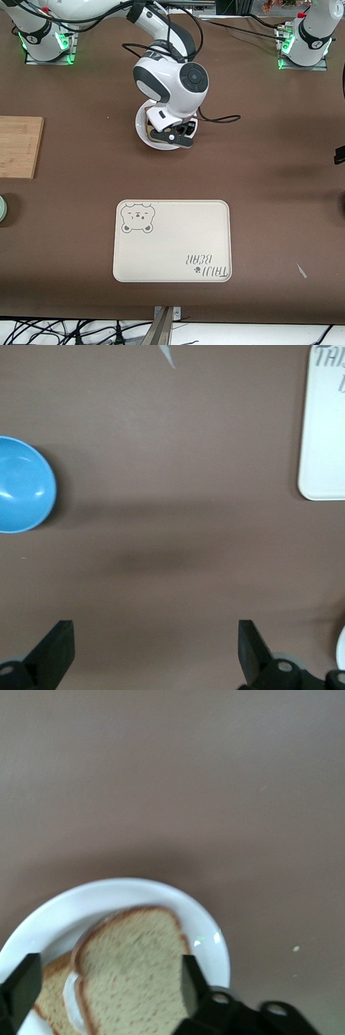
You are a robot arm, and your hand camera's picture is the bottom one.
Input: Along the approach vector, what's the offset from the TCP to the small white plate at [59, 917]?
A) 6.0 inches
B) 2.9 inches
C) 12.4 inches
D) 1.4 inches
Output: B
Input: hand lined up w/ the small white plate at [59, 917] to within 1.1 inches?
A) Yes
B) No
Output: B
